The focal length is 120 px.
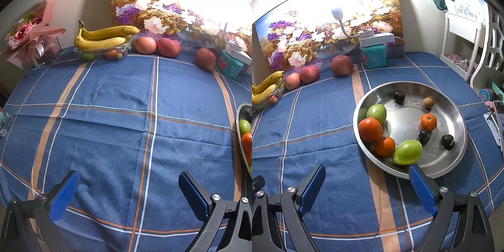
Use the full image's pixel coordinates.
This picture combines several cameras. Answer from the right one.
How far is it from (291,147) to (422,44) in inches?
27.23

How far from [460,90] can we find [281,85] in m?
0.65

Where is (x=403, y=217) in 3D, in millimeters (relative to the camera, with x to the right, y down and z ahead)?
(44, 140, 143)

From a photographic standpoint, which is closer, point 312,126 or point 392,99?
point 312,126

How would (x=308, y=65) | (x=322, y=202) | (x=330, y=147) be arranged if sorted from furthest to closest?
(x=308, y=65), (x=330, y=147), (x=322, y=202)

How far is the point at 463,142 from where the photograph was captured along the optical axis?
182 millimetres

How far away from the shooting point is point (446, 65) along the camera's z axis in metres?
0.43

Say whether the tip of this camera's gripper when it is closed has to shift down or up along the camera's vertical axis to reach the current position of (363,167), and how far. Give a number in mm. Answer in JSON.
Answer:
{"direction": "down", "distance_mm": 27}

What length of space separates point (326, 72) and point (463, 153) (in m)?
0.49

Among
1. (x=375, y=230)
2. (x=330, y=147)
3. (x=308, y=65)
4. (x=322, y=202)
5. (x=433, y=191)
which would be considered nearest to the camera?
(x=433, y=191)

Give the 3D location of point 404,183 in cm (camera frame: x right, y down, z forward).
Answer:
(4.6, 9.3, 17.6)

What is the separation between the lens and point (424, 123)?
21.9 centimetres

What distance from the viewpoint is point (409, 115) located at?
26.1 centimetres

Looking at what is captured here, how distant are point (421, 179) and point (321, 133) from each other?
0.22 m

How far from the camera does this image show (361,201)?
160 mm

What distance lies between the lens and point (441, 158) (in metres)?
0.20

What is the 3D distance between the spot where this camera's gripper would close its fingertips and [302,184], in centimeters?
7.4

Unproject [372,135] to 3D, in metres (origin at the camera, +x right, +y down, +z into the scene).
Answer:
(-0.008, 0.015, 0.185)

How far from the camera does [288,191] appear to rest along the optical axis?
0.182 ft

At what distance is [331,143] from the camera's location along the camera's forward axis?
0.731ft

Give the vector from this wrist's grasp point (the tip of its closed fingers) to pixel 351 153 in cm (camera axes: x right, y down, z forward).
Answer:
(-3.6, 0.6, 8.5)

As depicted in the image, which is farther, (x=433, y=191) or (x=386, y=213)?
(x=386, y=213)

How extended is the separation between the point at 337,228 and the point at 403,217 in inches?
4.28

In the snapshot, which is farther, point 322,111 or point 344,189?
point 322,111

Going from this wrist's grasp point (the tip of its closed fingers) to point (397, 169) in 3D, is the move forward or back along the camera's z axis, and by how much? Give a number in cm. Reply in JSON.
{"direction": "forward", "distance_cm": 5.5}

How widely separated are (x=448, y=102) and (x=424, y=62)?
28.3cm

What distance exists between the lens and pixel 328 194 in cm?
16.5
